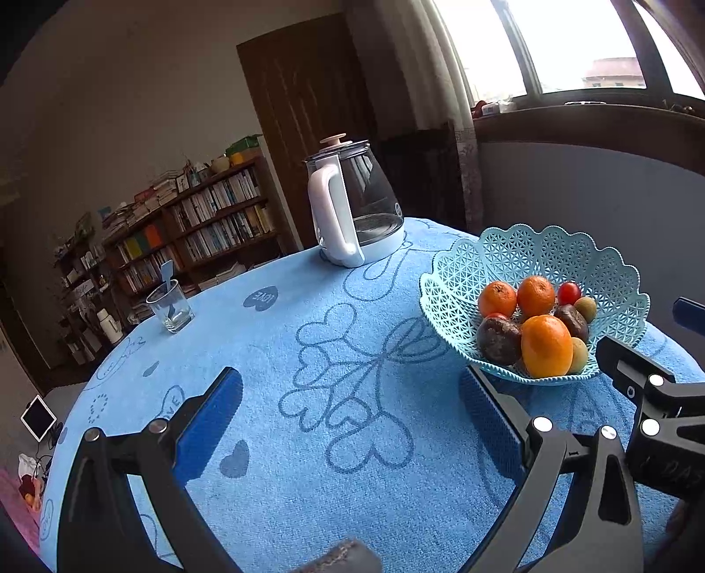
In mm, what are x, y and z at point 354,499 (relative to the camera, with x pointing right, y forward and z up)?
(3, 133, -131)

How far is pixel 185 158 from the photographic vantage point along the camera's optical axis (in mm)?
1574

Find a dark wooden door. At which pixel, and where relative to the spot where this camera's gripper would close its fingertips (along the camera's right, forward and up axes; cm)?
[309,110], offset (-28.3, 146.6, 130.3)

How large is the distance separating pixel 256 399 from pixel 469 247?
272mm

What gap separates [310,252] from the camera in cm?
53.8

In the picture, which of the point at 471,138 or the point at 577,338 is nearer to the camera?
the point at 577,338

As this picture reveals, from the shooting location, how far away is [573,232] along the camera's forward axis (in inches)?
23.40

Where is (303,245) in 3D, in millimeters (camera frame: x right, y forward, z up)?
(-353, 2034, 343)

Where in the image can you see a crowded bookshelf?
[184,233]

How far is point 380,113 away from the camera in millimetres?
1441

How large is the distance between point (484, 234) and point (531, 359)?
176 mm

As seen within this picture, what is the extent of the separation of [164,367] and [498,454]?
40.7cm

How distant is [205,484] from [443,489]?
181 mm

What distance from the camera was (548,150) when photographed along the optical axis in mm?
575

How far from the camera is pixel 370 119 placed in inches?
64.19

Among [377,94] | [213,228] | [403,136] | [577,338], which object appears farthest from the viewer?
[213,228]

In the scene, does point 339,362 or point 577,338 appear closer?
point 577,338

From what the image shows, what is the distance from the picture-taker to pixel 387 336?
10.30 inches

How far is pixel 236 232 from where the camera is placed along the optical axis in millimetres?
1784
